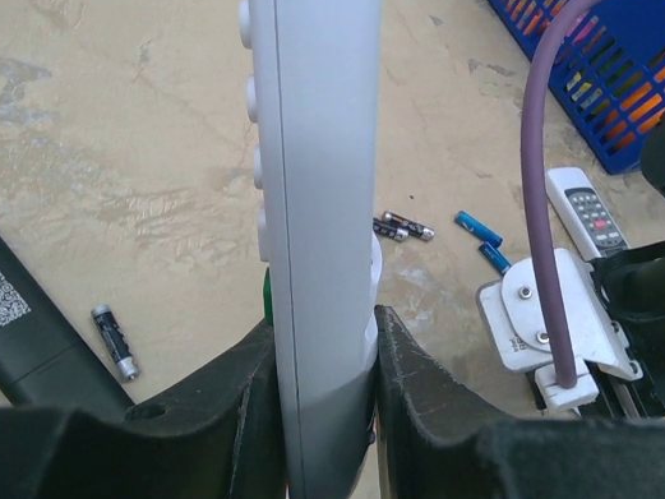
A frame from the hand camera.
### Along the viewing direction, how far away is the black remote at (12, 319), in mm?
About 254 mm from the camera.

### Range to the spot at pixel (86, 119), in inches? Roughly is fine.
13 in or so.

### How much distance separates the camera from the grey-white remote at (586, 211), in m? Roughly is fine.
Its depth is about 0.45 m.

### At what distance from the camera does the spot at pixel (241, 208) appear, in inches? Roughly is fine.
Roughly 14 in.

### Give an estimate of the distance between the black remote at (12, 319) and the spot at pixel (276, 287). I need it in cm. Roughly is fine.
My estimate is 23 cm.

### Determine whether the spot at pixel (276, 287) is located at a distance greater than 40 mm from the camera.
yes

